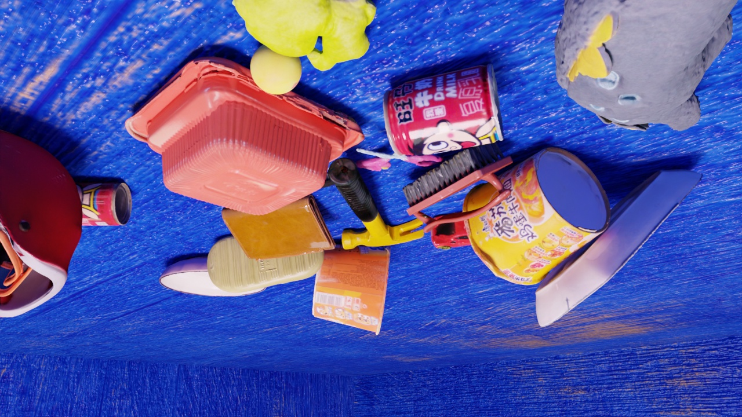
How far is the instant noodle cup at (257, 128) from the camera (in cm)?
50.8
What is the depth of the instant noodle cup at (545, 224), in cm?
60.7
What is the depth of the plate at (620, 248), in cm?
63.1
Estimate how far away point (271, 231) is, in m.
0.727
